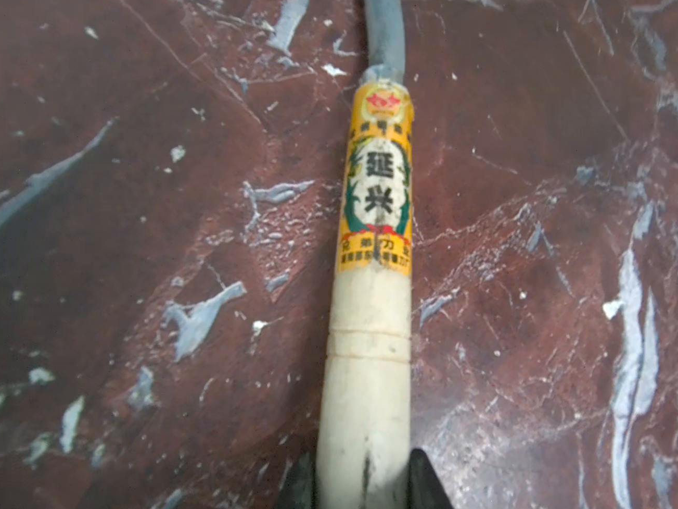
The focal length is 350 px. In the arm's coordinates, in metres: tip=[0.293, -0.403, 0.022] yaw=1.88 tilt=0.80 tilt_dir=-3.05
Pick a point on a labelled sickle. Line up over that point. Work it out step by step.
Labelled sickle: pixel (365, 366)
Spot straight below the gripper: (360, 463)
Error right in the image ≈ -0.002 m
Error up in the image ≈ 0.024 m
Image right, in the arm's axes = (cos(yaw), sin(yaw)) = (cos(1.88), sin(1.88)) = (-0.304, 0.953)
Image up, in the arm's axes = (-sin(yaw), cos(yaw)) = (-0.953, -0.304)
Move = error right × image right + error up × image up = -0.002 × (-0.304, 0.953) + 0.024 × (-0.953, -0.304) = (-0.022, -0.009) m
Goal = tip + move = (0.293, -0.403) + (-0.022, -0.009) = (0.271, -0.412) m
Length of the move = √((-0.022)² + (-0.009)²) = 0.024 m
Lined up to begin with (within 0.02 m)? 0.024 ≥ 0.02, so no
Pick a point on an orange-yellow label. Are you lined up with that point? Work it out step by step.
Orange-yellow label: pixel (375, 181)
Spot straight below the gripper: (360, 463)
Error right in the image ≈ 0.001 m
Error up in the image ≈ 0.073 m
Image right, in the arm's axes = (cos(yaw), sin(yaw)) = (cos(1.88), sin(1.88)) = (-0.304, 0.953)
Image up, in the arm's axes = (-sin(yaw), cos(yaw)) = (-0.953, -0.304)
Move = error right × image right + error up × image up = 0.001 × (-0.304, 0.953) + 0.073 × (-0.953, -0.304) = (-0.070, -0.021) m
Goal = tip + move = (0.293, -0.403) + (-0.070, -0.021) = (0.223, -0.424) m
Length of the move = √((-0.070)² + (-0.021)²) = 0.073 m
Lined up (within 0.02 m)? 0.073 ≥ 0.02, so no
